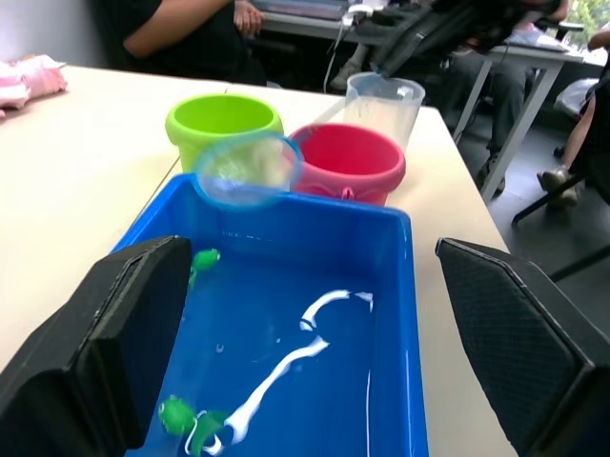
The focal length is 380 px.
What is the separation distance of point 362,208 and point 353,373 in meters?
0.113

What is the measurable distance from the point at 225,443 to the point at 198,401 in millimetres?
29

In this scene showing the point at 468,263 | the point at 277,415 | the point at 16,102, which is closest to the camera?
the point at 468,263

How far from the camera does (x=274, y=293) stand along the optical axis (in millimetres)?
283

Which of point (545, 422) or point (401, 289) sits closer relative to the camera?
point (545, 422)

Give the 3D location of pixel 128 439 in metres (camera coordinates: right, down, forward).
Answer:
(-0.030, 0.036, 0.064)

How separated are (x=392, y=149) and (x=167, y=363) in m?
0.277

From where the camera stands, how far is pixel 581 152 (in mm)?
1326

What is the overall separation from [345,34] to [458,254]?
40.62 inches

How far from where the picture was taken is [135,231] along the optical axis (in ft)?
0.759

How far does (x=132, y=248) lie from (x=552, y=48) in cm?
122.7

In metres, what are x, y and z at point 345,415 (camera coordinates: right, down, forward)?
(0.024, 0.107, 0.215)

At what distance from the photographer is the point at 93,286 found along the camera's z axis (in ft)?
0.207

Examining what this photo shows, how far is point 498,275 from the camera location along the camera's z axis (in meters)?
0.071

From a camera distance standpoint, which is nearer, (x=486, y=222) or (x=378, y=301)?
(x=378, y=301)

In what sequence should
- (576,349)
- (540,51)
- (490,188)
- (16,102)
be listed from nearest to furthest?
(576,349) → (16,102) → (540,51) → (490,188)

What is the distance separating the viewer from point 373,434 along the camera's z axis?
0.664 ft

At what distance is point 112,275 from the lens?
0.066 m

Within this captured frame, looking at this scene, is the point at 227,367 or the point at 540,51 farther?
the point at 540,51

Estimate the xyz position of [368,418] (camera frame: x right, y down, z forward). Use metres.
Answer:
(0.037, 0.109, 0.214)

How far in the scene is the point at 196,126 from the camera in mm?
388

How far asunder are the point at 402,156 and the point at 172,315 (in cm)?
26.1

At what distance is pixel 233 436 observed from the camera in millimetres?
198
